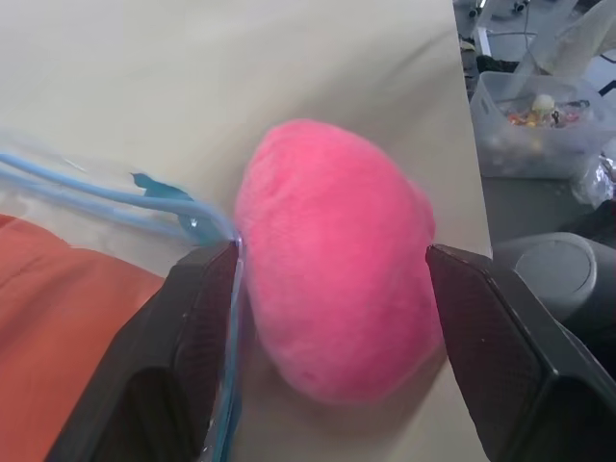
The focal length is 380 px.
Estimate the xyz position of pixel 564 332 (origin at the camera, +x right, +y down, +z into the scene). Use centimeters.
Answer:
(4.2, 1.6, 6.2)

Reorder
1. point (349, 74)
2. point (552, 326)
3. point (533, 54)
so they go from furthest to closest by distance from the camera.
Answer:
point (533, 54) > point (349, 74) > point (552, 326)

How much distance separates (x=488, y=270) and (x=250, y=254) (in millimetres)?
59

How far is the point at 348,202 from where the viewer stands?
0.355ft

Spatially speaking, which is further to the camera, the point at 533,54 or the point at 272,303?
the point at 533,54

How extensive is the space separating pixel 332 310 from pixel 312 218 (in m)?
0.025

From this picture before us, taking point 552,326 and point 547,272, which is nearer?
point 552,326

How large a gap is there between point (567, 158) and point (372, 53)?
1.079 metres

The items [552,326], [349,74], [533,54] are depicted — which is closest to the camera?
[552,326]

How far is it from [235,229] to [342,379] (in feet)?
0.167

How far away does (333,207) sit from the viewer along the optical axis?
0.107m

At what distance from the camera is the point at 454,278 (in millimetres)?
86

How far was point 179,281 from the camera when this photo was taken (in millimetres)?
72

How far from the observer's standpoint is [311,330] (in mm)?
97

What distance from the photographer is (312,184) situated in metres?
0.110

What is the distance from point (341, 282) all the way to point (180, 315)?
46 millimetres

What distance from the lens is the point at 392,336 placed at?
0.330ft

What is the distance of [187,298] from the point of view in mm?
68

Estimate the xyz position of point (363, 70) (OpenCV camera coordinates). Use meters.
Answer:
(0.039, -0.114, 0.266)

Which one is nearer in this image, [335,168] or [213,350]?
[213,350]

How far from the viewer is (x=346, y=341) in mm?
97

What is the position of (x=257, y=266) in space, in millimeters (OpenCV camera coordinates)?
(-13, 9, 103)
